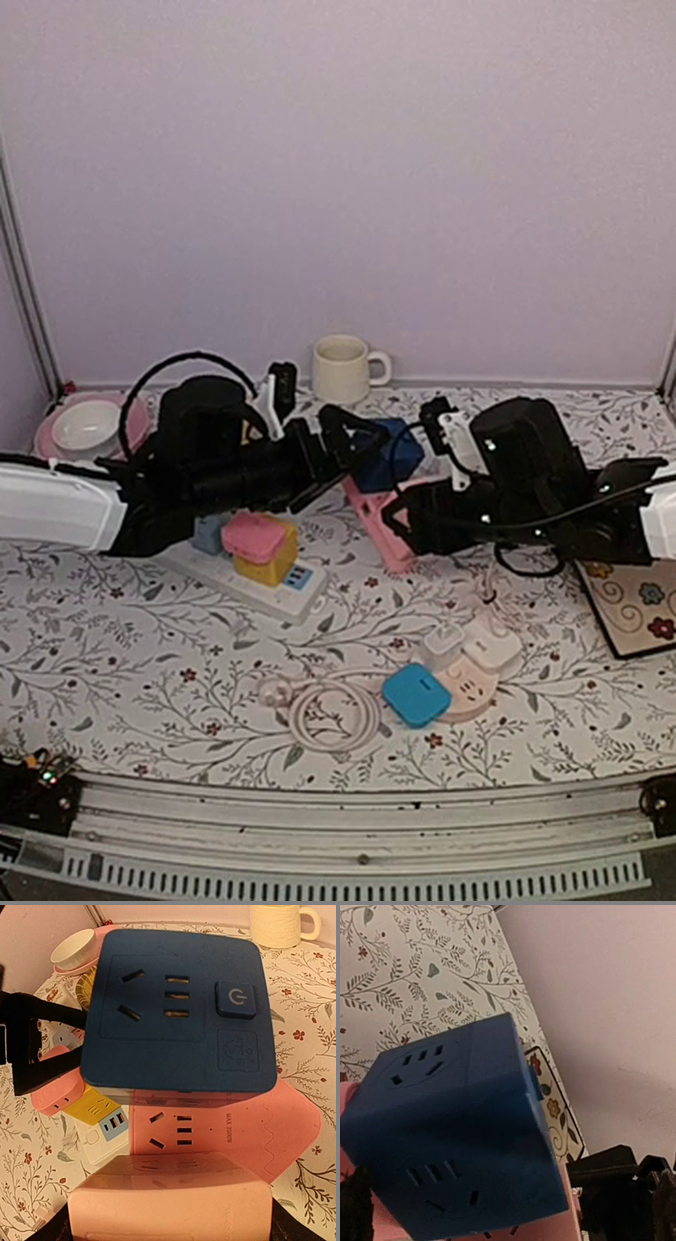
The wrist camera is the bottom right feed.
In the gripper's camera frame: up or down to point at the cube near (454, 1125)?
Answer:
up
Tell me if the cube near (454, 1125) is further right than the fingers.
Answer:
nope
